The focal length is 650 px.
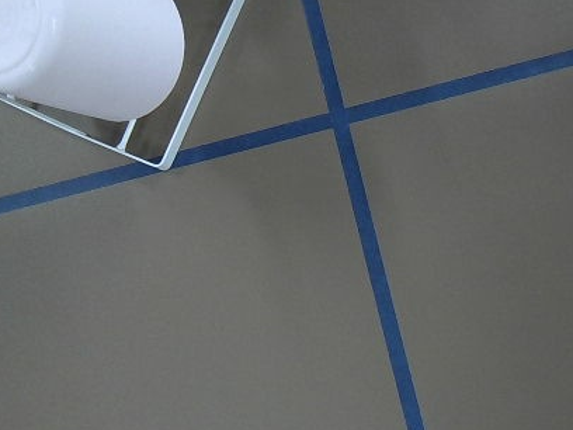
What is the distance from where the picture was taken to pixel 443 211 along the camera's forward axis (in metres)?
0.387

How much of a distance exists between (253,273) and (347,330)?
67mm

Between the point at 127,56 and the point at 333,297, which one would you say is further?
the point at 333,297

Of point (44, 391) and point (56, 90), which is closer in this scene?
point (56, 90)

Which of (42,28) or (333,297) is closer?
(42,28)

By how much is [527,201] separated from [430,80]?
0.307 ft

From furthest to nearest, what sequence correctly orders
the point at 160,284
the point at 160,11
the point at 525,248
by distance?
1. the point at 160,284
2. the point at 525,248
3. the point at 160,11

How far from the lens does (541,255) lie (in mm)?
376

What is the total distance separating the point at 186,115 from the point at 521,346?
246 mm

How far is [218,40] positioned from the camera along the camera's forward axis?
414 mm

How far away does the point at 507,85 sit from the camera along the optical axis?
15.26 inches

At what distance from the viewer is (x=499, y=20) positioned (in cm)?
39.2

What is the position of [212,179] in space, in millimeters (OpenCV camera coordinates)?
(-45, -22, 410)

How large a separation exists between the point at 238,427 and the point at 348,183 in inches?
6.41

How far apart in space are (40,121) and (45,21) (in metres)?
0.182

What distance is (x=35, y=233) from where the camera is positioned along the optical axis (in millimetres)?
424

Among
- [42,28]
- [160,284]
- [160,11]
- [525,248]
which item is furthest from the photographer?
[160,284]

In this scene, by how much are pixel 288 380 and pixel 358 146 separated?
0.148m

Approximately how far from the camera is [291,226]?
40.0 centimetres

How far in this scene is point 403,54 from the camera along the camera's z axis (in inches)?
15.70

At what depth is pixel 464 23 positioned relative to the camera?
0.395 metres

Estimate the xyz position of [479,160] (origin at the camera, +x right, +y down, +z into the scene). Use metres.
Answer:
(0.116, -0.033, 0.386)

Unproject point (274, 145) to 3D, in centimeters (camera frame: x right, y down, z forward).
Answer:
(-0.7, -4.3, 40.6)
